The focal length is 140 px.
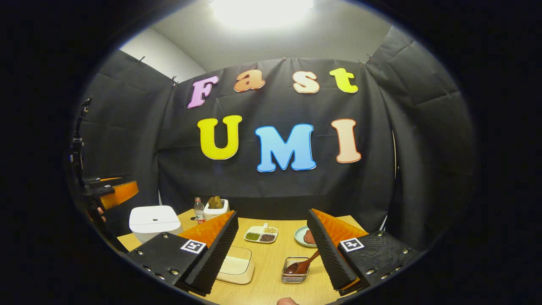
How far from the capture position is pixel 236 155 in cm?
81.7

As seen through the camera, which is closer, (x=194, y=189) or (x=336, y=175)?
(x=336, y=175)

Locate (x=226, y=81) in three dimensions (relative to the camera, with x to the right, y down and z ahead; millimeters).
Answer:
(-354, -652, 883)

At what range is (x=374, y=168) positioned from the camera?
64.9 cm

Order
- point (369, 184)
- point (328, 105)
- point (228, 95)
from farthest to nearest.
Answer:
point (228, 95) → point (328, 105) → point (369, 184)

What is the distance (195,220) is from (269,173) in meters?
0.591

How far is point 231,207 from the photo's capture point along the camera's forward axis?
796 mm

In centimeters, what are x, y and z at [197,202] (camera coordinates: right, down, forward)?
(-37.9, 27.6, 58.2)

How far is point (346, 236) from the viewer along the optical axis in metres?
0.076

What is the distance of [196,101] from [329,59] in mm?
1169

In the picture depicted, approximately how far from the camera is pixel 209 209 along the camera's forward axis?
56.6 cm

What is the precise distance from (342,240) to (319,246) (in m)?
0.028

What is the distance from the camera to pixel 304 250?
1.332ft

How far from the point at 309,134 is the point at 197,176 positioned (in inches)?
31.31

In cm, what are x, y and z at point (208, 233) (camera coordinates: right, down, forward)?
(-5.2, 7.4, 8.5)

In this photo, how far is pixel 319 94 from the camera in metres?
0.774

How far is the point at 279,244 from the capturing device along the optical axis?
1.563 ft

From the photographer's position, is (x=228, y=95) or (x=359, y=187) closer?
(x=359, y=187)

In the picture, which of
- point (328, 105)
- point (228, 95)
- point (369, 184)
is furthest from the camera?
point (228, 95)

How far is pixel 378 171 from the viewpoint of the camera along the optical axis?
2.093 feet

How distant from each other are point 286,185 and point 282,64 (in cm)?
101.4

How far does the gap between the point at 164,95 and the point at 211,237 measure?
1.448 meters

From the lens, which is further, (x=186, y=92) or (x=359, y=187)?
(x=186, y=92)
